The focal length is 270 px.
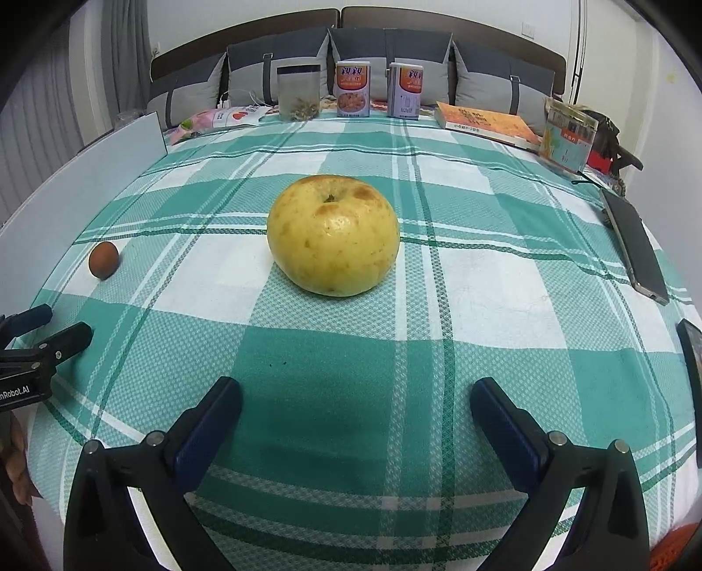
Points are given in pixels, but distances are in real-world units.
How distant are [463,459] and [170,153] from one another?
61.6cm

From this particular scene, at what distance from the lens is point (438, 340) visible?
12.6cm

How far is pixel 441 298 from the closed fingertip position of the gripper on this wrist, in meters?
0.062

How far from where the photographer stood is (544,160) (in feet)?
1.089

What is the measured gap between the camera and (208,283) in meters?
0.152

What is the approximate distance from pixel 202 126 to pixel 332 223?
0.555 meters

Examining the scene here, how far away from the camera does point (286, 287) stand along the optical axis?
5.88 inches

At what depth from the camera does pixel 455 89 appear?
0.952m

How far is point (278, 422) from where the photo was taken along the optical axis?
0.101m

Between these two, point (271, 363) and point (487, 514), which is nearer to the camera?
point (487, 514)

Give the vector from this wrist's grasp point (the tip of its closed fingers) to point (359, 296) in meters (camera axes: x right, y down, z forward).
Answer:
(0.002, -0.039, 0.015)

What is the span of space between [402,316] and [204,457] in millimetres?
109

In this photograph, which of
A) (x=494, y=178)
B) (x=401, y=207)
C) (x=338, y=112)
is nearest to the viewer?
(x=401, y=207)

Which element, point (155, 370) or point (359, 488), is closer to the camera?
point (359, 488)

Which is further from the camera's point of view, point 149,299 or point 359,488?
point 149,299

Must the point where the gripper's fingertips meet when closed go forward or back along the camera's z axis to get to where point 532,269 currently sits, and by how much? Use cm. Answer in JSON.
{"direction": "forward", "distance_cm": 3.1}

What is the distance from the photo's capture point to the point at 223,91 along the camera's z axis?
1.006 metres

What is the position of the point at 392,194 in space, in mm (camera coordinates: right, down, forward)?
(33, -92, 219)

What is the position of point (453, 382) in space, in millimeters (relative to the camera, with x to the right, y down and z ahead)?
(44, 36, 112)

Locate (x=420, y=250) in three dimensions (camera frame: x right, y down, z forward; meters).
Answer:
(0.043, -0.034, 0.171)

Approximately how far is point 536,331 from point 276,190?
9.11 inches

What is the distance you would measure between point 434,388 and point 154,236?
24.8cm

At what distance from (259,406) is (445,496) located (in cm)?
8.5

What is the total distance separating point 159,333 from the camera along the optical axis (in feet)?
0.414

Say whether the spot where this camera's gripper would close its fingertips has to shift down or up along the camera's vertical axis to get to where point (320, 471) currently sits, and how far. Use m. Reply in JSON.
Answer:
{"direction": "down", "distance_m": 0.028}

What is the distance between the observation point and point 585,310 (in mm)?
137

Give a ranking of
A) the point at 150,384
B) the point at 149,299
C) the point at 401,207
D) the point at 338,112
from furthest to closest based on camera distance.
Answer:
1. the point at 338,112
2. the point at 401,207
3. the point at 149,299
4. the point at 150,384
